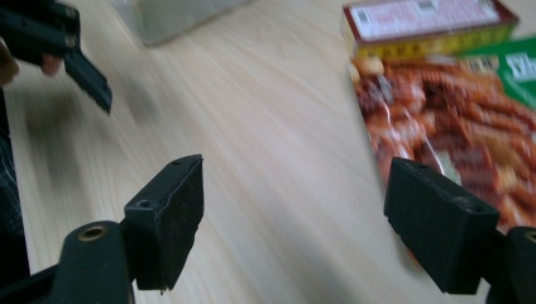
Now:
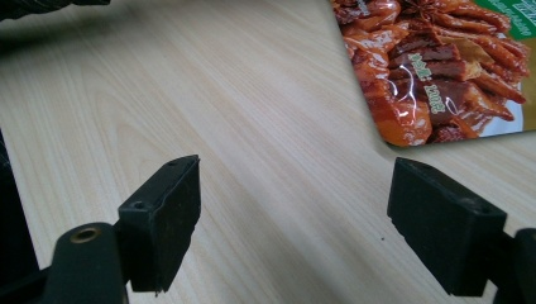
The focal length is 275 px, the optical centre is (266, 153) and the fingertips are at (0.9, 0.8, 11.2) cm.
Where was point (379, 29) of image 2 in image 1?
[404, 119]
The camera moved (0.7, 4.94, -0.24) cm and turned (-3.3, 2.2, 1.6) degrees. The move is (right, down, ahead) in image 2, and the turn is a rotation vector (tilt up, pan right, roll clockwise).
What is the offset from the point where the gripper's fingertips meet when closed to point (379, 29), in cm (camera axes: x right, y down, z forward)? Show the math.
Match in image 1: (404, 119)
Lens distortion: small
With the camera's turn undone = (404, 119) rotated by (3.3, -2.2, -1.6) degrees = (391, 100)
Shift in y = 100 - 29 = 71 px
Pixels from centre = 100 - 153 = -53 px
Depth = (focal length · move down - pixels from centre · move ahead) / shift = (275 · 4.94 - (-53) · (-0.24)) / 71 = (1358.5 - 12.72) / 71 = 1345.78 / 71 = 19.0 cm
Right of the camera = (x - centre x) · depth / focal length = (379 - 266) · 19.0 / 275 = 7.8 cm
Down from the camera = (y - centre y) · depth / focal length = (29 - 153) · 19.0 / 275 = -8.6 cm
From the fingertips = (right, down, depth) - fingertips = (7.8, -8.6, 19.0) - (0.9, 0.8, 11.2) = (6.9, -9.4, 7.8) cm
If I closed now, would that point be between the fingertips? no
